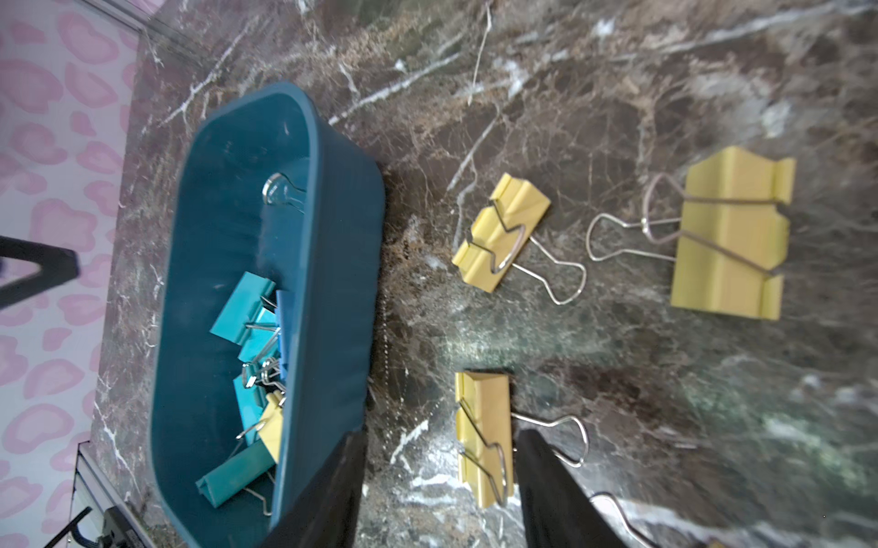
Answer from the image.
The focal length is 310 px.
How far am I from the teal binder clip @ (242, 307), measured at the fingertips?
[1] 5.1 in
[2] 8.3 in
2

